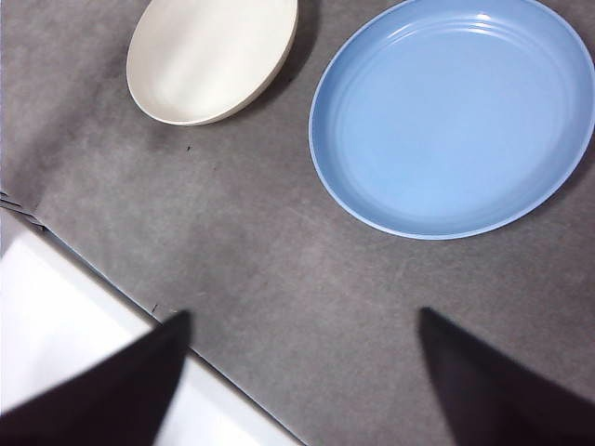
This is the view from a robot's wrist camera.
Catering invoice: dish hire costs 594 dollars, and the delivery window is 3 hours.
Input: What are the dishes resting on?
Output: A grey surface
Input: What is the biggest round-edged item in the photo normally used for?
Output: Serving or holding food
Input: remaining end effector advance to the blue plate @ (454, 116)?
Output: approximately 0.229m
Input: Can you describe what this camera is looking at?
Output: Two empty oval dishes, a larger blue one and a smaller off-white one, sit on a grey, speckled surface. A flat white area runs diagonally across the lower left corner. Two dark, blurry gripper fingers reach in from the bottom of the view.
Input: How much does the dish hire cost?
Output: The dish hire costs 594 dollars.
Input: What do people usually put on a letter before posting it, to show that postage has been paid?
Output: A stamp
